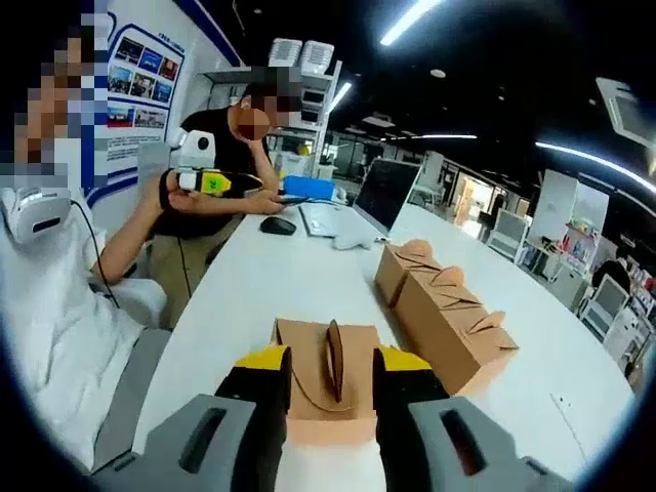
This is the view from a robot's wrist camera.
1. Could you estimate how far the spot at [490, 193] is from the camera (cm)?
418.3 centimetres, roughly.
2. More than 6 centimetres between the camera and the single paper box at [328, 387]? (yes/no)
Yes.
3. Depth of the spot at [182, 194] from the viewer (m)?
The depth is 0.300 metres.
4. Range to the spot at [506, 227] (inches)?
About 76.1 inches from the camera.
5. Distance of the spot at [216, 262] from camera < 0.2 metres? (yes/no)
No.
